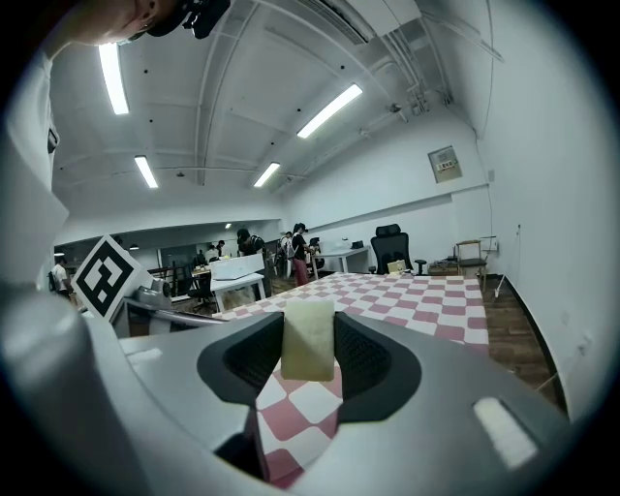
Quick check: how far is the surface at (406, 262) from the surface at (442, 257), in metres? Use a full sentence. The distance separating the surface at (406, 262) and the surface at (442, 257) is roughly 1.12 meters.
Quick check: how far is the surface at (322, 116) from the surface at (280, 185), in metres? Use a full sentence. The distance separating the surface at (322, 116) and the surface at (280, 185) is roughly 3.29 meters.
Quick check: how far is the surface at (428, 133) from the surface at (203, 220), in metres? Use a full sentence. The distance separating the surface at (428, 133) and the surface at (203, 220) is roughly 5.79 meters.
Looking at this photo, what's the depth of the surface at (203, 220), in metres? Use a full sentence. In camera coordinates, the surface at (203, 220) has a depth of 3.84 meters.
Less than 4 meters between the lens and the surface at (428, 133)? Yep
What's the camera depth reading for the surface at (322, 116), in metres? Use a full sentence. From the lens, the surface at (322, 116) is about 1.71 meters away.
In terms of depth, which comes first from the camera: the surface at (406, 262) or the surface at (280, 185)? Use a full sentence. Checking the surface at (406, 262) against the surface at (280, 185), the one with less depth is the surface at (406, 262).
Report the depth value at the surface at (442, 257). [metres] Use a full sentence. The camera sees the surface at (442, 257) at a depth of 2.05 meters.
